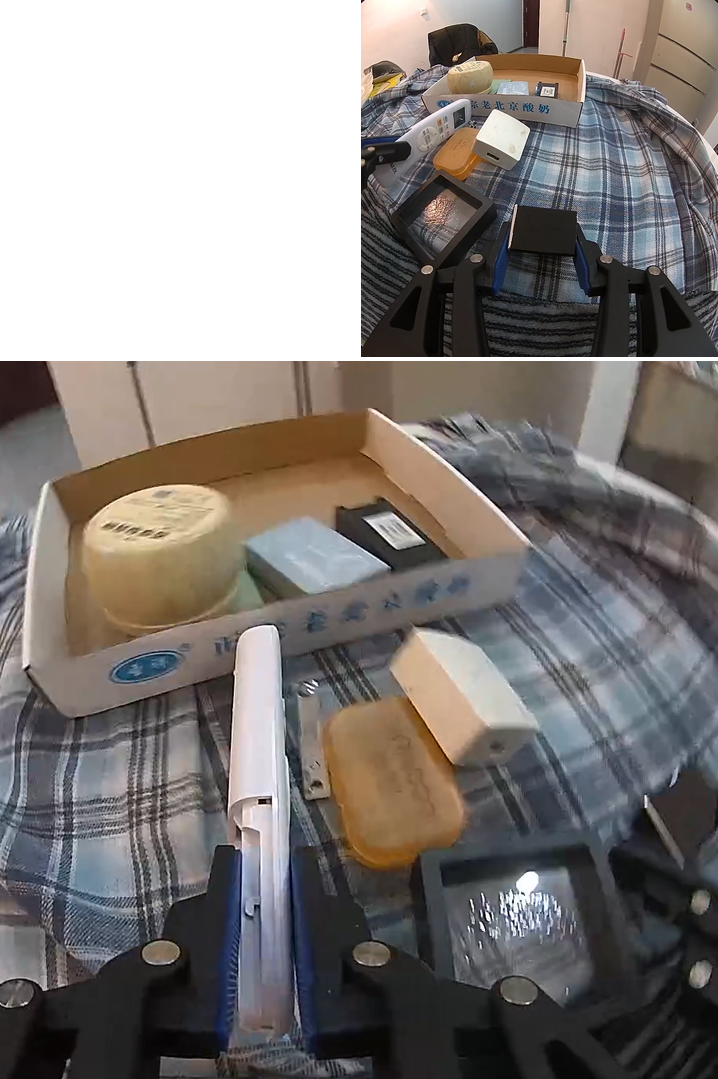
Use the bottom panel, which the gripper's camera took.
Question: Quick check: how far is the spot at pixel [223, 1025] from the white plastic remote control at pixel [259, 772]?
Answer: 7.6 centimeters

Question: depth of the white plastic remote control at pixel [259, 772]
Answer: 12.9 centimeters

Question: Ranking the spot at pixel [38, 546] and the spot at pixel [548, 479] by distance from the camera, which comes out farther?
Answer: The spot at pixel [548, 479]

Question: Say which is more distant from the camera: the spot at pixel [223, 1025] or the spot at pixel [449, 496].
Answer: The spot at pixel [449, 496]

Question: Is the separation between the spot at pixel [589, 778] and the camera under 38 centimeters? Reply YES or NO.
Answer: YES

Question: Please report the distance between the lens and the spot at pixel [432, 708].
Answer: 17.1 centimeters

